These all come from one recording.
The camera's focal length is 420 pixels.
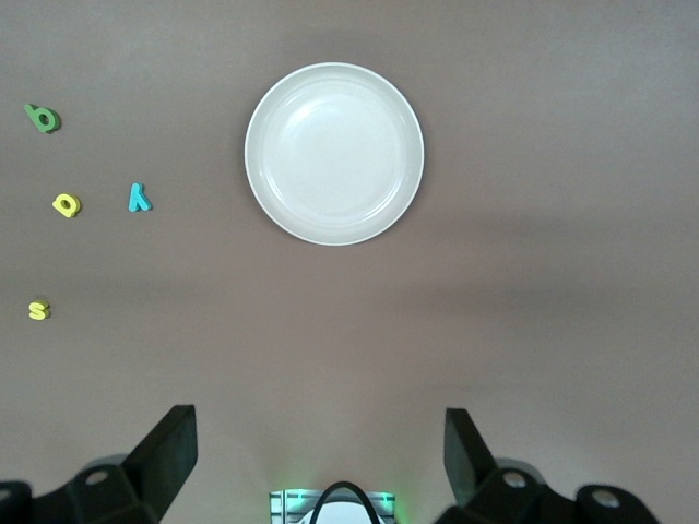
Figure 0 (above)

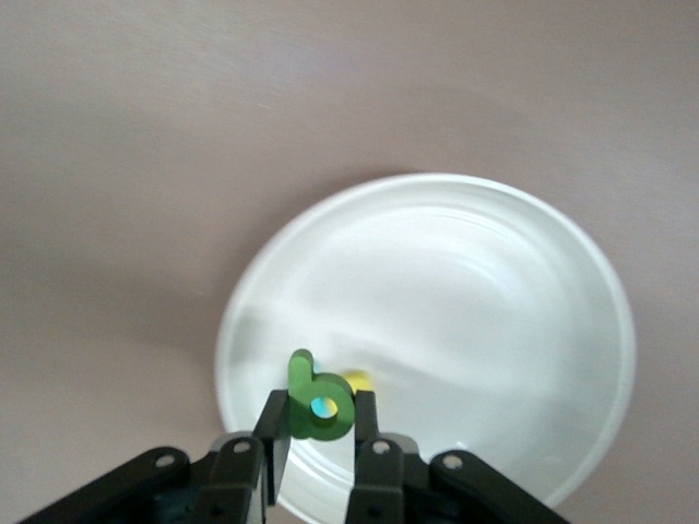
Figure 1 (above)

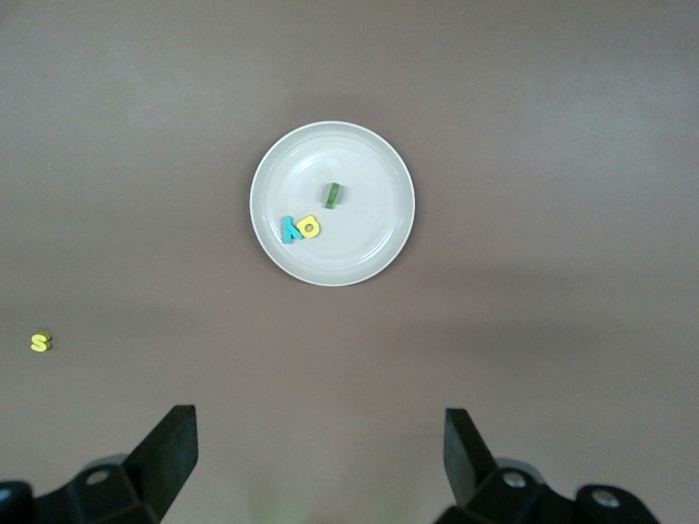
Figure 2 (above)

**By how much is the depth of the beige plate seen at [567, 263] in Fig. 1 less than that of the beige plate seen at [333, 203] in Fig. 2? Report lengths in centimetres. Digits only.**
32.4

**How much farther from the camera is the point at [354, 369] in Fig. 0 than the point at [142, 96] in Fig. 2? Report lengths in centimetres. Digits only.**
8.5

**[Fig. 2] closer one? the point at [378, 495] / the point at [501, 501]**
point at [501, 501]

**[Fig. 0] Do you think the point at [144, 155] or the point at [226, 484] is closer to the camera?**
point at [144, 155]

